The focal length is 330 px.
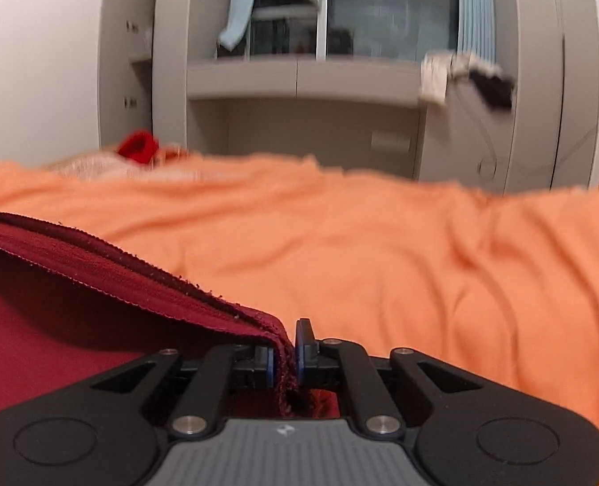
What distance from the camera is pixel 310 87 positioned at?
1585mm

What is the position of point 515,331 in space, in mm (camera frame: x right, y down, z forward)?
(161, 65, 199)

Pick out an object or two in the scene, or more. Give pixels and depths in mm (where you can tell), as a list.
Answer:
- dark red garment [61,279]
- orange bedsheet [416,252]: 313 mm

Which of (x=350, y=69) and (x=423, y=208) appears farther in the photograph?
(x=350, y=69)

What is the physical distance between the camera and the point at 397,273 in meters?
0.29

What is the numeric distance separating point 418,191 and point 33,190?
2.456ft

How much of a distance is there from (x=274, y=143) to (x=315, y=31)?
36.79 inches

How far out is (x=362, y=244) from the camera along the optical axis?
1.159 ft

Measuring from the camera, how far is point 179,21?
5.204ft

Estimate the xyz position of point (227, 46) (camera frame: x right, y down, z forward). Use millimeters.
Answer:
(-432, -1215, 1733)

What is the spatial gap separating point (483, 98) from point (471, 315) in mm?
1557

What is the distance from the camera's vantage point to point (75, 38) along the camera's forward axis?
1.35 m

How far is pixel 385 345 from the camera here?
0.22 metres

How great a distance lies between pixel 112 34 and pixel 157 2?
36.7cm

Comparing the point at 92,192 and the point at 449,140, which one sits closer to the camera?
the point at 92,192

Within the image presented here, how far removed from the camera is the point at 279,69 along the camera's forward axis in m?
1.59

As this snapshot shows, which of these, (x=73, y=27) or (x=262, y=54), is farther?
(x=262, y=54)

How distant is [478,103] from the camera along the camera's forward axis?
134.5 cm
